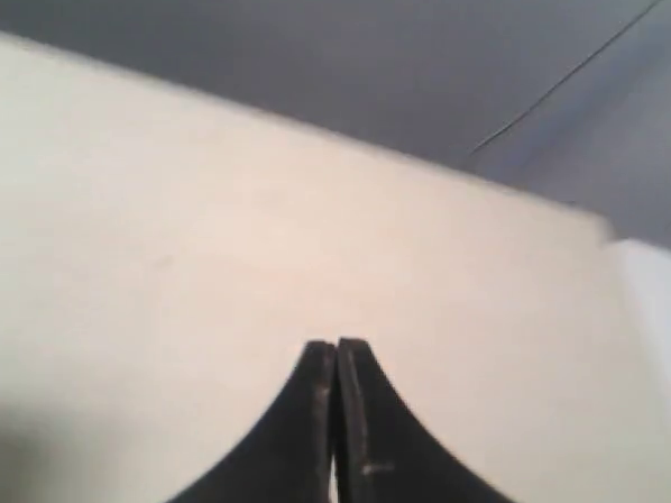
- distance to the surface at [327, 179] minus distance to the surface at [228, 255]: 3.0 in.
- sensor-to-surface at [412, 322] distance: 18.1 in.
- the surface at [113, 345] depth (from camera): 14.2 in.
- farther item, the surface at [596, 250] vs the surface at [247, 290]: The surface at [596, 250].
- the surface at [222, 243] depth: 16.9 in.
